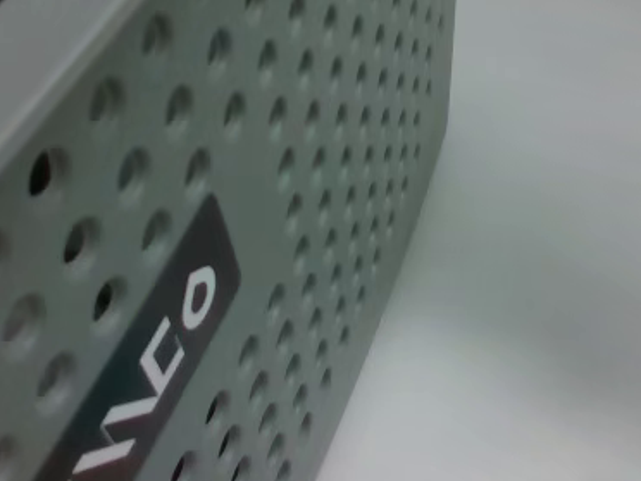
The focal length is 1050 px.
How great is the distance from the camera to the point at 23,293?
99mm

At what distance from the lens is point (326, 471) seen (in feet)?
0.751

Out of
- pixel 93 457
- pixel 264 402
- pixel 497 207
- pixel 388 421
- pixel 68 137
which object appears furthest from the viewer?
pixel 497 207

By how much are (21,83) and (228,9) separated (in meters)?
0.045

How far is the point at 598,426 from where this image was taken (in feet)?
0.757

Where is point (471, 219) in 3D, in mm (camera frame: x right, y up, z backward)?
(38, 5, -268)

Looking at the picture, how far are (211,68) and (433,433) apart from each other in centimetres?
13.3

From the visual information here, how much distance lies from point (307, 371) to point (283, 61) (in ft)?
0.215

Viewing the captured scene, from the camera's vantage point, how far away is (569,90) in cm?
29.3

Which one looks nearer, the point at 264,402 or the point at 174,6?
the point at 174,6

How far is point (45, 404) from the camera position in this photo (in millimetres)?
107

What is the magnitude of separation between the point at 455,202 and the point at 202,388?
0.465 feet

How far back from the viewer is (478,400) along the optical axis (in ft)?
0.776

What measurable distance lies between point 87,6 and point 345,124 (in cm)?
9.1

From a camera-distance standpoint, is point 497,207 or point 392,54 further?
point 497,207

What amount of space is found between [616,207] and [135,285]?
0.581 feet

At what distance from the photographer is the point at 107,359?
0.382ft

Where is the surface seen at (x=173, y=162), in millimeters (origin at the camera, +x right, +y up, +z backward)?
(-17, 9, -119)

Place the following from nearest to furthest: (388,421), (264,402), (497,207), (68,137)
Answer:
(68,137)
(264,402)
(388,421)
(497,207)

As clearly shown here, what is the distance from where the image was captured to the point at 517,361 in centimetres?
24.2

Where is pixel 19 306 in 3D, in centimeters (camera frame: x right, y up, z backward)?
(-2.8, -0.6, -9.9)

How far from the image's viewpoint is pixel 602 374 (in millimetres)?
238

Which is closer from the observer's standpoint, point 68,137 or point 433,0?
point 68,137
